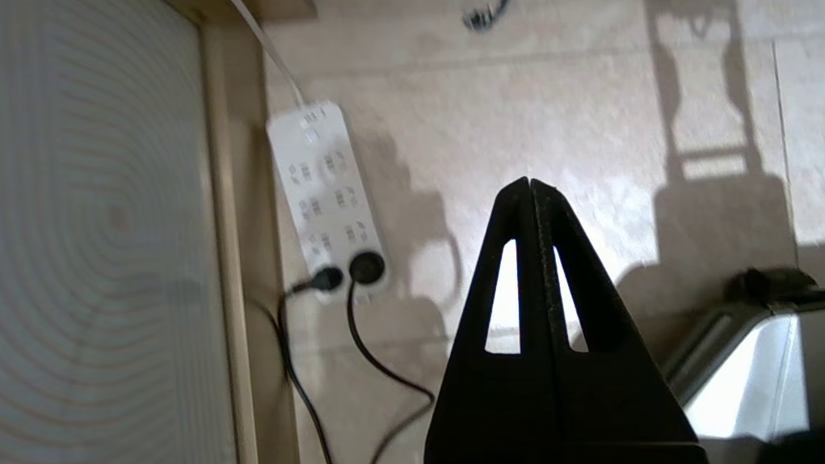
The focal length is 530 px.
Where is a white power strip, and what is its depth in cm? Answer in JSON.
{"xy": [313, 152], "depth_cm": 57.0}
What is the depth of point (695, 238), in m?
0.626
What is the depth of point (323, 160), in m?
0.570
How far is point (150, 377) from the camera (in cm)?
37.2
